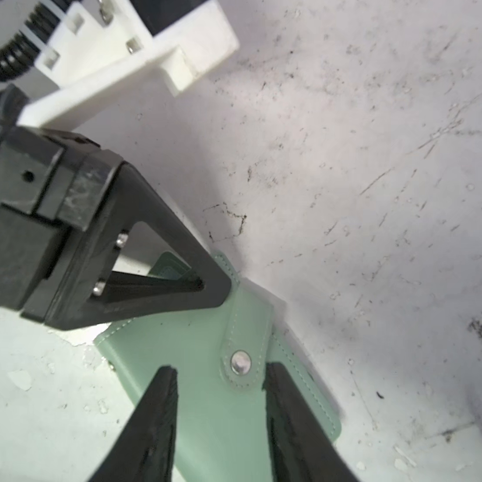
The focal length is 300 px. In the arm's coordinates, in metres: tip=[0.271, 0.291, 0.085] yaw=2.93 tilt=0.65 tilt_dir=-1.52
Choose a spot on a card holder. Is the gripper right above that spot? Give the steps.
Card holder: at (193, 343)
Spot straight below the gripper: (242, 335)
Offset right in the image ≈ -0.026 m
Offset up in the image ≈ -0.004 m
Image right, in the arm's axes = (cos(yaw), sin(yaw)) = (cos(2.93), sin(2.93)) = (-0.978, 0.210)
Image up, in the arm's axes = (-sin(yaw), cos(yaw)) = (-0.210, -0.978)
Move = offset right * image right + offset up * image up = -0.026 * (-0.978, 0.210) + (-0.004) * (-0.210, -0.978) = (0.026, -0.002) m
Target = tip + move = (0.271, 0.291) + (0.026, -0.002) = (0.297, 0.289) m
Distance to move = sqrt(0.026^2 + (-0.002)^2) = 0.026 m
Lined up (within 0.02 m)? 0.026 >= 0.02, so no
